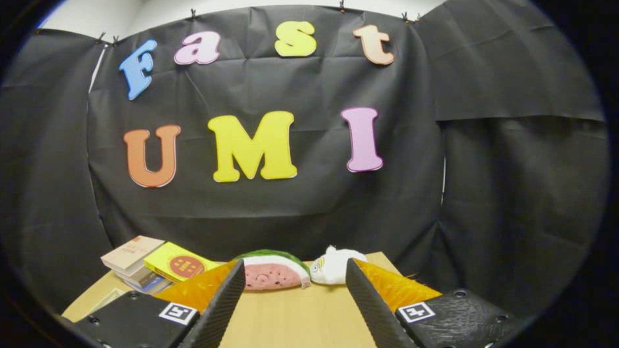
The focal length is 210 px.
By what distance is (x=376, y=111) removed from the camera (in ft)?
2.75

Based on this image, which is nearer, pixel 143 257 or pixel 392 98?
pixel 143 257

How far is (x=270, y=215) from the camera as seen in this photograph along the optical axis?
2.786 ft

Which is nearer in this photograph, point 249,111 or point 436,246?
point 249,111

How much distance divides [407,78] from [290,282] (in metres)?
1.09

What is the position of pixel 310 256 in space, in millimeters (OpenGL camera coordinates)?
(6, -431, -895)

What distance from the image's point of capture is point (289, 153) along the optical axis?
835 mm

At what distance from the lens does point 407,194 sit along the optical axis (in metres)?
0.92

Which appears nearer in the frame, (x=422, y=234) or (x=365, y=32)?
(x=365, y=32)

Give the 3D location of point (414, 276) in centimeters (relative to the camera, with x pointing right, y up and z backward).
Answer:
(62.9, -69.5, -98.9)

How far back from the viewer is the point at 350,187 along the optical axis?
2.887 ft

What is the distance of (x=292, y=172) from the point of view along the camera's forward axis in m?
0.85

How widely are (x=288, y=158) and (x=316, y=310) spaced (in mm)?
639

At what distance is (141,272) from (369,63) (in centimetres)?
134.2

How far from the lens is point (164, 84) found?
0.72 m

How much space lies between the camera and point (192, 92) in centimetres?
75.0

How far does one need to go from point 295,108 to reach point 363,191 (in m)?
0.49
